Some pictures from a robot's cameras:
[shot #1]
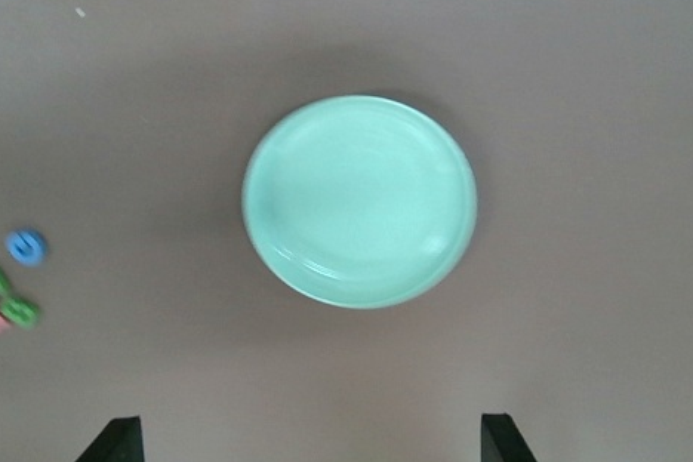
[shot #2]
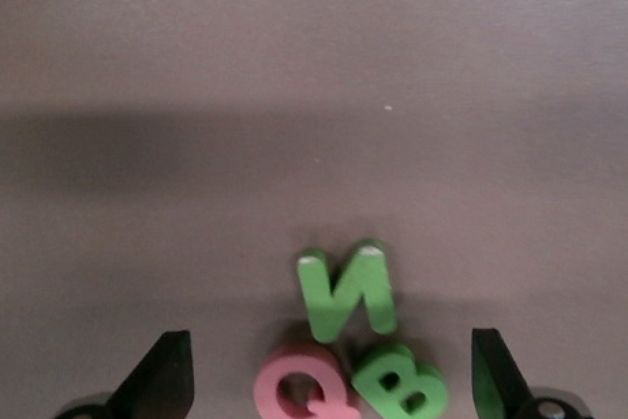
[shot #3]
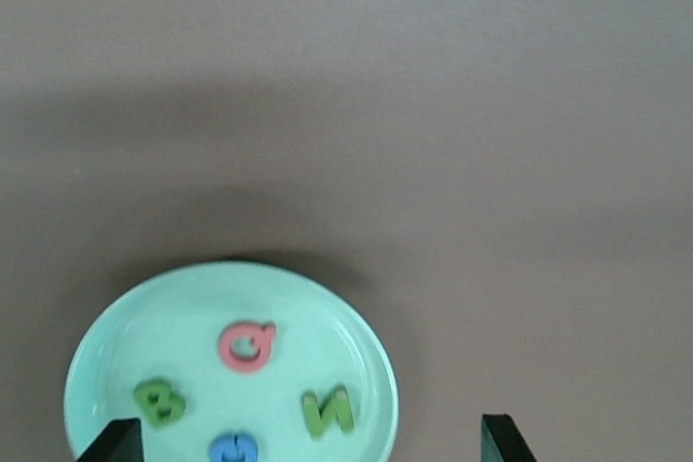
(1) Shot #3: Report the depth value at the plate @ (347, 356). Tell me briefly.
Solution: The camera is 359 mm from the plate @ (347, 356).
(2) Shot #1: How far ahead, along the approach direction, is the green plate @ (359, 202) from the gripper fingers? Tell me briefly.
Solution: I'd say 360 mm.
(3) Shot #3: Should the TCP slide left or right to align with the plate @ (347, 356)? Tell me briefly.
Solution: Pretty sure it's right.
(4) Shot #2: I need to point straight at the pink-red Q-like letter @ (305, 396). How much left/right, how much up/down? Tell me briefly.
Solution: Correction is 12 mm left and 35 mm down.
